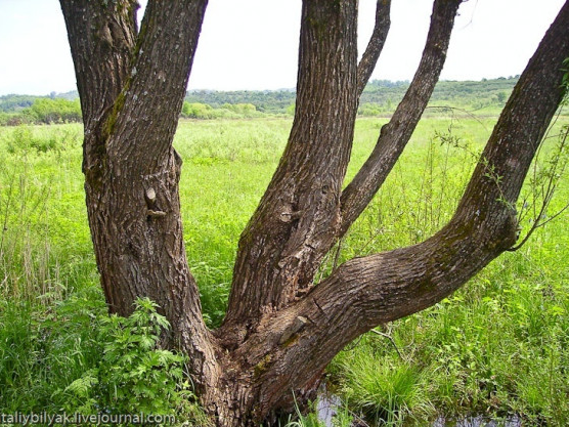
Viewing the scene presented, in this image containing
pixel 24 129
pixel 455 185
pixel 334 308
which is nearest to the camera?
pixel 334 308

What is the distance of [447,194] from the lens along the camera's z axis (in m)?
5.85

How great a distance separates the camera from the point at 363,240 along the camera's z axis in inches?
198

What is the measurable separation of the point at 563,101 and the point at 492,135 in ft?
1.17

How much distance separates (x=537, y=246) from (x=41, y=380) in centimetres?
495

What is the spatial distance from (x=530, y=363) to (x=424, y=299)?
1345mm

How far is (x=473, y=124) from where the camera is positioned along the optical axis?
2765cm

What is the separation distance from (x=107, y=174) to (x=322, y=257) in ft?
4.88

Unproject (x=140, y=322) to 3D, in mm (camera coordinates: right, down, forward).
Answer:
(-763, 576, 2459)

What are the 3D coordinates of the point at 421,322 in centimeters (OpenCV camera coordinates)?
(122, 97, 408)

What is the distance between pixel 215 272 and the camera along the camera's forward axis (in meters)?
4.21

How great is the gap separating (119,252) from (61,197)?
17.4 ft

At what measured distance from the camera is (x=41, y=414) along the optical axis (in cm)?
263

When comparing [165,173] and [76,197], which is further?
[76,197]

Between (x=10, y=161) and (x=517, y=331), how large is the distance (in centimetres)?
963

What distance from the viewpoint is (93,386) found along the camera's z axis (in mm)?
2592

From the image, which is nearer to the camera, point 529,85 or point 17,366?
point 529,85

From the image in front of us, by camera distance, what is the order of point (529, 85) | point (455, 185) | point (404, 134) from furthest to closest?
1. point (455, 185)
2. point (404, 134)
3. point (529, 85)

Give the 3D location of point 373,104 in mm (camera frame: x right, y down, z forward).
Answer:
(12350, -15120, 63952)

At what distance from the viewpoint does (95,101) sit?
2.51 m

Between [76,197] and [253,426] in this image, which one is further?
[76,197]

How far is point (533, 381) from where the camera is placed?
10.5ft

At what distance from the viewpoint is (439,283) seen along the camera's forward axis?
8.40 ft
